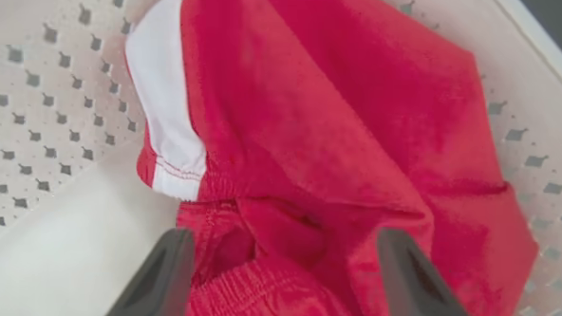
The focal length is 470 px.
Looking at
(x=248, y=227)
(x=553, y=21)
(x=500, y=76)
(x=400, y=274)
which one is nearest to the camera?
(x=400, y=274)

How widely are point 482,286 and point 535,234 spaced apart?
0.035m

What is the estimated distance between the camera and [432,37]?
0.161 metres

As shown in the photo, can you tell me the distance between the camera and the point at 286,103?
150 mm

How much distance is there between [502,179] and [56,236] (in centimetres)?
19.5

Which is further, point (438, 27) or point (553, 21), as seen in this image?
point (438, 27)

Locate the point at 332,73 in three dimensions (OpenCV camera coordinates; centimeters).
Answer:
(1.8, -2.9, 16.1)

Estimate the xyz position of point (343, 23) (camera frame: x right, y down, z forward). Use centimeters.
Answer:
(2.2, -4.7, 16.2)

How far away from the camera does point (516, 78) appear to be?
0.156m

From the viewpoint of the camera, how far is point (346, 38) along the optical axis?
0.162m

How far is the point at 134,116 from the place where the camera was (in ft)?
0.699

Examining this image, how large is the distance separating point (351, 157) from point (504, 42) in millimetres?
64

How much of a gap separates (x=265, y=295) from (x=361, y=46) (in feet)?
0.311

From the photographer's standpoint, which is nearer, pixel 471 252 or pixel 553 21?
pixel 553 21

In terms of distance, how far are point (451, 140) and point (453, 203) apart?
0.022m

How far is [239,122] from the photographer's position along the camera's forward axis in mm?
163

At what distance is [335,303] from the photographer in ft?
0.546

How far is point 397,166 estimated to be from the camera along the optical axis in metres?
0.152

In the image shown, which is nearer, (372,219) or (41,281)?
(372,219)

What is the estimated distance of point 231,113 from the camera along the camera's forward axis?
16.1 cm

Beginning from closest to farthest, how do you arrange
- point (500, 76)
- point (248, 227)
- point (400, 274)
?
point (400, 274), point (500, 76), point (248, 227)

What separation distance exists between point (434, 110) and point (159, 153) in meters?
0.103

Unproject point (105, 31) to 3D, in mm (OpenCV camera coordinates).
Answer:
(-58, -42, 157)
